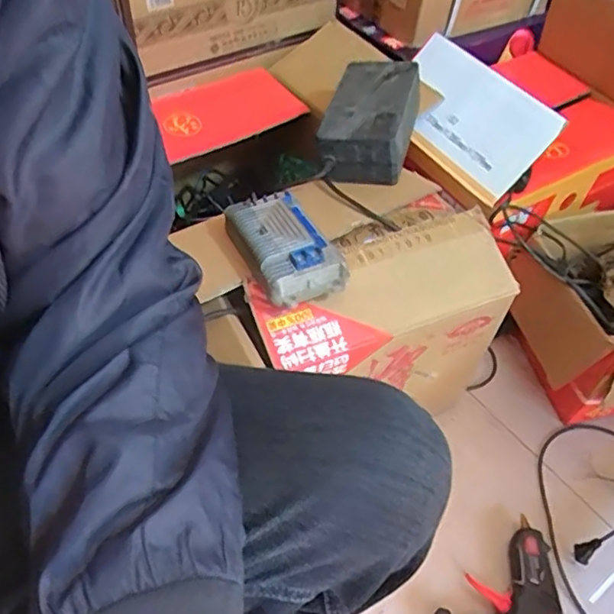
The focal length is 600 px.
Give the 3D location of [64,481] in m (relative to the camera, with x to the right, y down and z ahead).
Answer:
(-0.109, 0.079, 0.272)

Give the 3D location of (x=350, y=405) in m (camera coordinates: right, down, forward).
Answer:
(0.025, 0.056, 0.347)

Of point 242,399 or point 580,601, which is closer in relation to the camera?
point 242,399

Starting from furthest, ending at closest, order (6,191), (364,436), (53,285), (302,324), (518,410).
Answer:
(518,410) → (302,324) → (364,436) → (53,285) → (6,191)

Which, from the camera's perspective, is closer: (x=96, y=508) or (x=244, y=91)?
(x=96, y=508)

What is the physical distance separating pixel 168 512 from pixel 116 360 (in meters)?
0.078

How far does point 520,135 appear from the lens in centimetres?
78.1

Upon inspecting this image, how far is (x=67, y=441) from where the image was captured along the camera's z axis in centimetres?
27.2

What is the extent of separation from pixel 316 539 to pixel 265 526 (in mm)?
28

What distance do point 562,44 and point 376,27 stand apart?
30.1 centimetres

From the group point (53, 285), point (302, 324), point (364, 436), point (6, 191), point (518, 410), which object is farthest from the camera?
point (518, 410)

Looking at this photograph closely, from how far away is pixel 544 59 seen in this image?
3.341 feet

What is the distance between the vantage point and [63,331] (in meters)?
0.288

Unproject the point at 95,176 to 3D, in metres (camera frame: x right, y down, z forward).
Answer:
(-0.093, -0.057, 0.265)

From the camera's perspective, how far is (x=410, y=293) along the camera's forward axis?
711 mm

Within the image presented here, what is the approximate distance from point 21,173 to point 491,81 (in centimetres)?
73.2

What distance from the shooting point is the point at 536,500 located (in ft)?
2.783

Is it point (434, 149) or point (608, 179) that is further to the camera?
point (608, 179)

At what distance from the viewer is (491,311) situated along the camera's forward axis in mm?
717

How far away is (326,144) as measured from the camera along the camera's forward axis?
73.4 cm

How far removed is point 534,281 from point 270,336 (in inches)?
15.76

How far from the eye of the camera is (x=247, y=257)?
652mm

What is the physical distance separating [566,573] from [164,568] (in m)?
0.710
